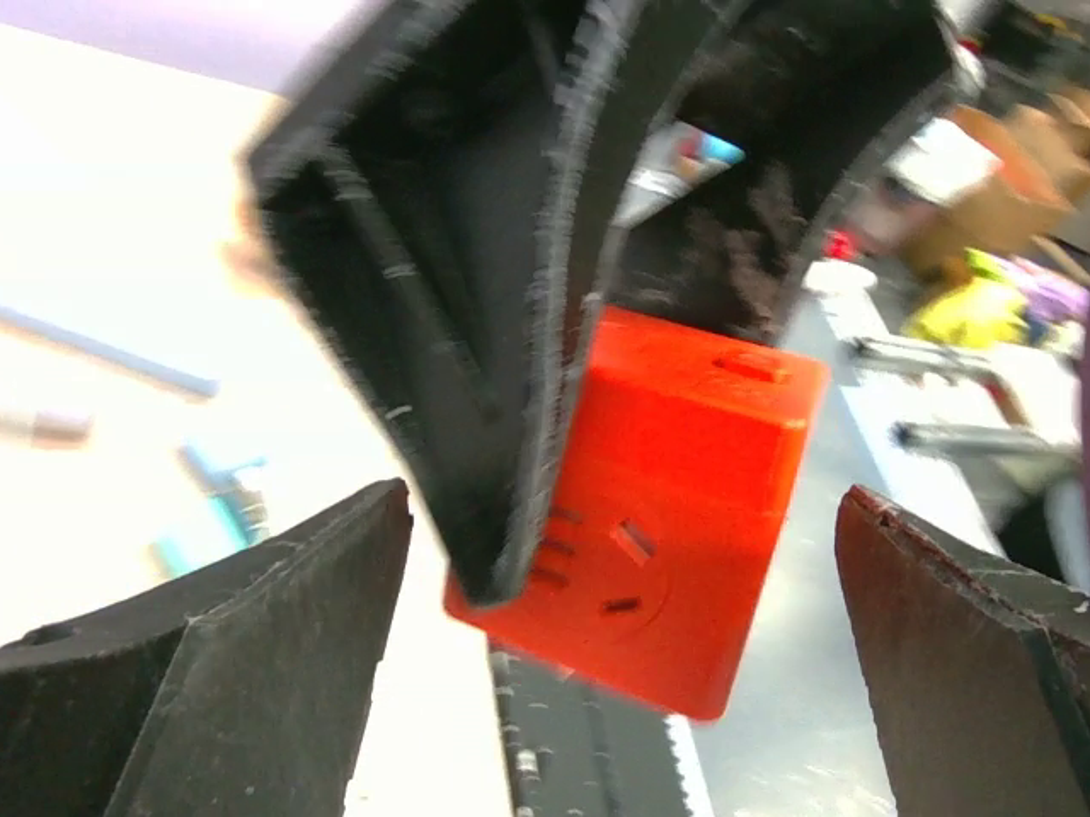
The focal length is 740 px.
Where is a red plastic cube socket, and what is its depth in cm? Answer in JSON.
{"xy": [631, 611], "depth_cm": 12.4}
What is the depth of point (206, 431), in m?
0.477
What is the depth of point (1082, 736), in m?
0.068
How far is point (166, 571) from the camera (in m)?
0.418
